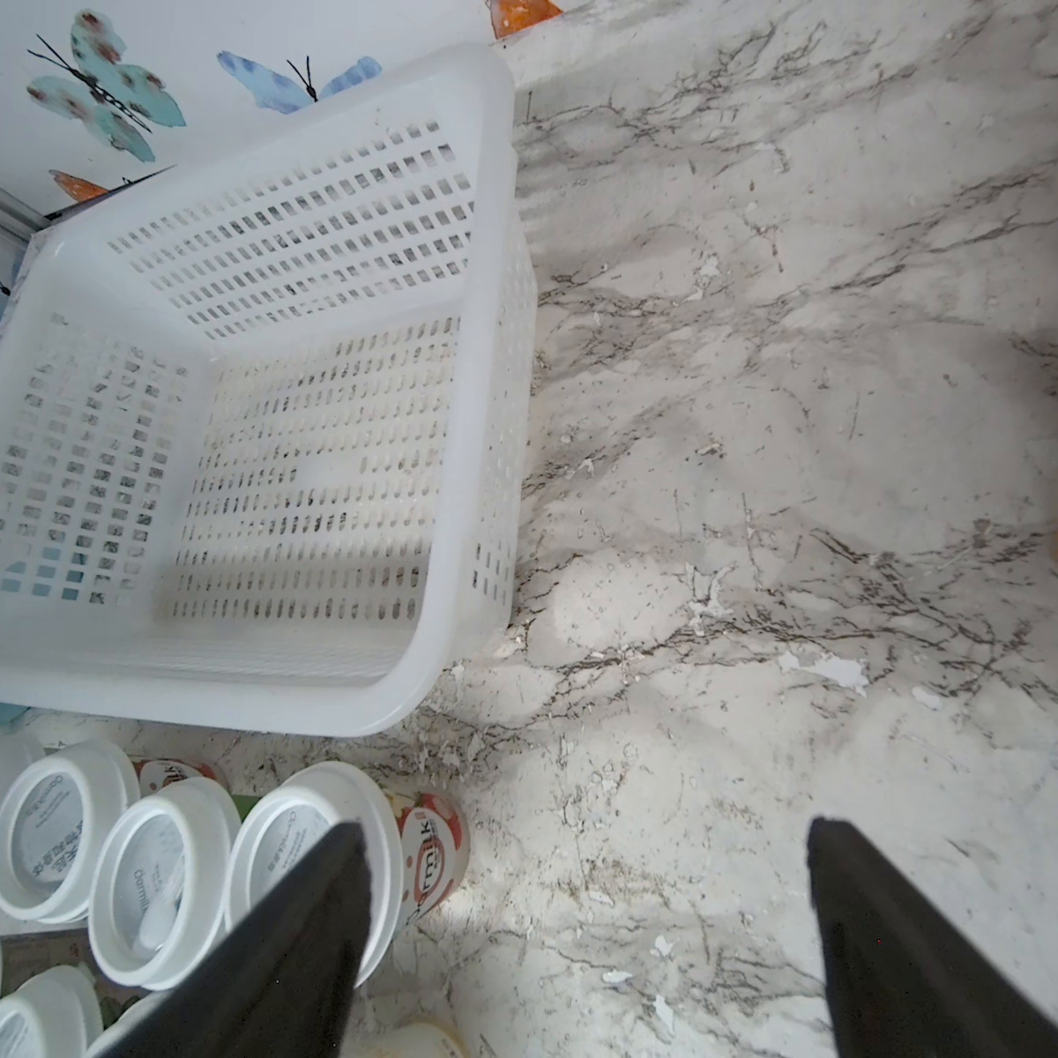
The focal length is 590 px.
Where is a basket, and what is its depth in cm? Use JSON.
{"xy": [162, 677], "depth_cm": 23.2}
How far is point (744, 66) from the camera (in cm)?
32.1
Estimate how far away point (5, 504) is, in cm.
33.5
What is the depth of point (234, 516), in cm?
38.4
